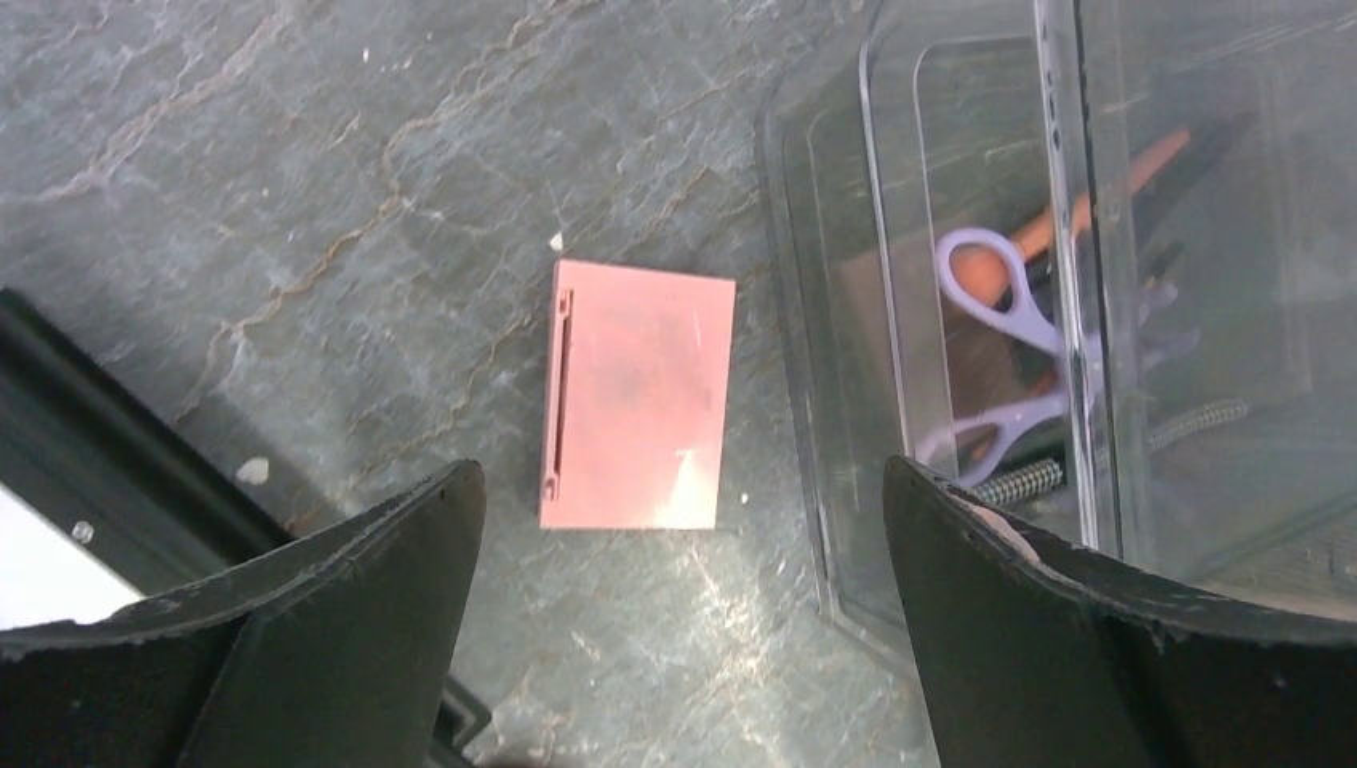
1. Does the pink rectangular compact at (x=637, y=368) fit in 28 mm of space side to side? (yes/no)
No.
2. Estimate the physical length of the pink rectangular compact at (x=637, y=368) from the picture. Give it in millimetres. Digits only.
73
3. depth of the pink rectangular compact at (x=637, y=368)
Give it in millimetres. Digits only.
193
